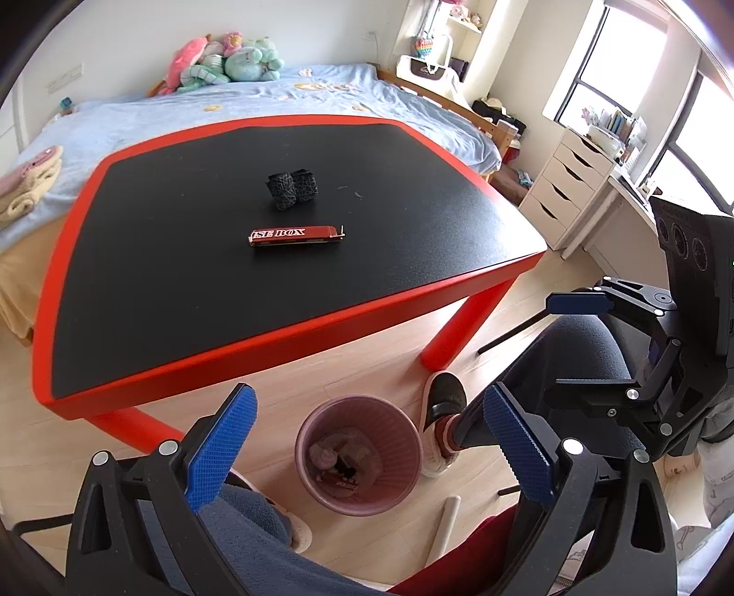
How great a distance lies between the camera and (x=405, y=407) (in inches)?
27.06

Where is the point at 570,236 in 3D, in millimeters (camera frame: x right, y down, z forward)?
(1172, -431, 1312)

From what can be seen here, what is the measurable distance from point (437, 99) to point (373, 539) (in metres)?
1.673

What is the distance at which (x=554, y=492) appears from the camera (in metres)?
0.052

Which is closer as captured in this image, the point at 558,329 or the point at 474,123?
the point at 558,329

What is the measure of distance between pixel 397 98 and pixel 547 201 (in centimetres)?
100.8

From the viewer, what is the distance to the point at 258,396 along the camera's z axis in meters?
0.616

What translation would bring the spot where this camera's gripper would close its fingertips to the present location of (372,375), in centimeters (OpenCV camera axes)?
(0.6, 13.5, 58.9)

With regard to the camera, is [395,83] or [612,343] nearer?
[612,343]

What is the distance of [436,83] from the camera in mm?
1369

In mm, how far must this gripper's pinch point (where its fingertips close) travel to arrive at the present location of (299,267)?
158

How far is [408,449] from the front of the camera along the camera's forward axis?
454 millimetres

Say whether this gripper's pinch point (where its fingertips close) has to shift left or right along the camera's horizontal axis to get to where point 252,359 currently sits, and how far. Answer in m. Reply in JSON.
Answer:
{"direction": "left", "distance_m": 0.095}

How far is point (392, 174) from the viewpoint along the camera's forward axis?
0.405 m

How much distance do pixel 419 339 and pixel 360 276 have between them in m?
0.585

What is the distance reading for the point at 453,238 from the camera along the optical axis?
0.339m

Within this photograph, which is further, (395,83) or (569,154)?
(395,83)

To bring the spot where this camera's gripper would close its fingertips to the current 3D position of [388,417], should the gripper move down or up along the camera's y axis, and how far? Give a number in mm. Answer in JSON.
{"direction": "down", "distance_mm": 160}

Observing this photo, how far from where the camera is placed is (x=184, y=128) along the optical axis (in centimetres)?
53.1

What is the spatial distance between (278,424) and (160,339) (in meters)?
0.480

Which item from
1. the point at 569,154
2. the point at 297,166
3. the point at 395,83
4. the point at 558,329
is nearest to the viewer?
the point at 558,329

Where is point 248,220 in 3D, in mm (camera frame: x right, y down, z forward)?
(-133, -98, 276)

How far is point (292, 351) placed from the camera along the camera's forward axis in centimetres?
23.2

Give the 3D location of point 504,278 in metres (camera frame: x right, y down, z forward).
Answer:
(0.191, -0.046, 0.367)

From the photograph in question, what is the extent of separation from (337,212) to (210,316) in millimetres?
186

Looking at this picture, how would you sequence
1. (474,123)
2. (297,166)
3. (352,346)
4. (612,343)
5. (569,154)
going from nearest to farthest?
(612,343)
(297,166)
(352,346)
(474,123)
(569,154)
